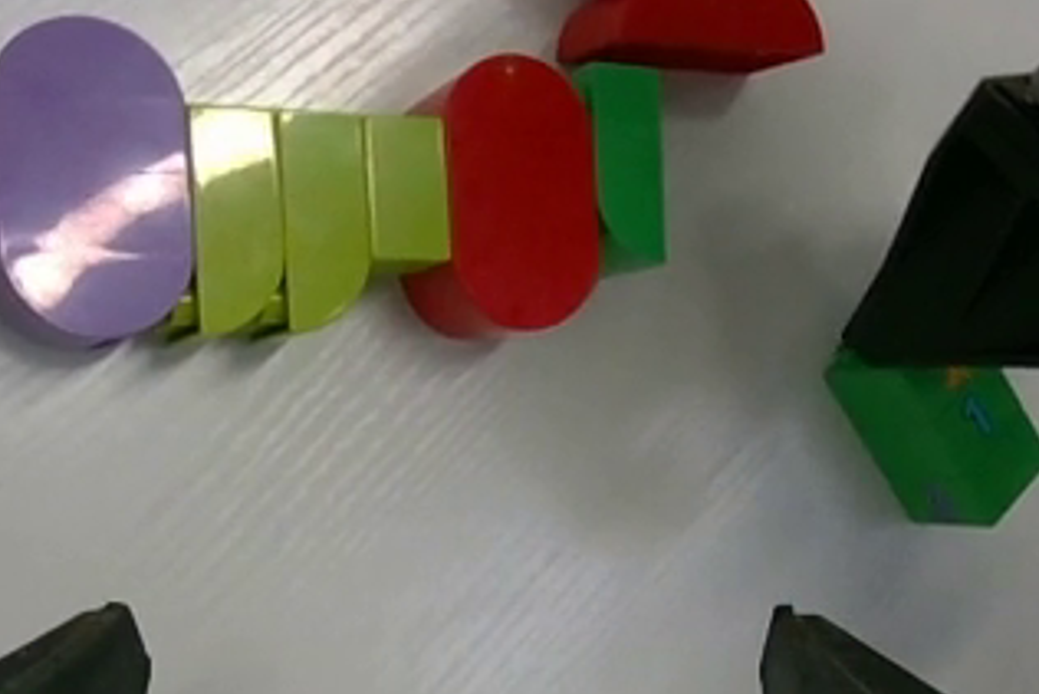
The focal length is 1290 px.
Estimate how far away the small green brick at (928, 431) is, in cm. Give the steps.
Actual size ≈ 4.2 cm
Endpoints: (879, 463), (1007, 382)
Size in pixels = √((1007 − 879)² + (463 − 382)²) = 151 px
Distance = focal length × actual size ÷ size in pixels = 1290 × 4.2 ÷ 151 = 35.9 cm
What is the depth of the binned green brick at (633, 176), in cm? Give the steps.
Actual size ≈ 4.8 cm
Endpoints: (615, 67), (649, 265)
Size in pixels = √((649 − 615)² + (265 − 67)²) = 201 px
Distance = focal length × actual size ÷ size in pixels = 1290 × 4.8 ÷ 201 = 30.8 cm
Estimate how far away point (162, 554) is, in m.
0.291
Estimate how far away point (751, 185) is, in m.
0.364
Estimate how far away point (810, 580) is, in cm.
37.4
